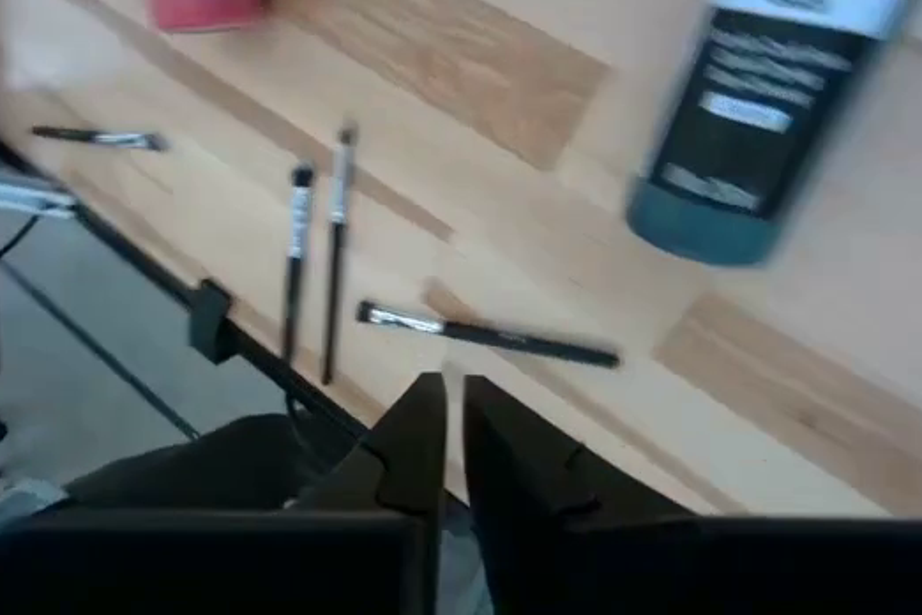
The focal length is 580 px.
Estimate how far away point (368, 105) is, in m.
0.27
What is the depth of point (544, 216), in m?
0.24
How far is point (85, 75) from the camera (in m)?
0.36
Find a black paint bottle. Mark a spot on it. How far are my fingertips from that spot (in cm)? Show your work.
Where the fingertips would meet: pixel (455, 397), depth ~ 10.9 cm
Black paint bottle: pixel (797, 30), depth ~ 14.2 cm
Forward = object depth - fingertip depth = 14.2 - 10.9 = 3.3 cm
Right of the fingertips ~ 8.9 cm
Down from the fingertips ~ -8.6 cm
Straight-line distance = sqrt(forward**2 + right**2 + down**2) = sqrt(3.3**2 + 8.9**2 + (-8.6)**2) = 12.8 cm
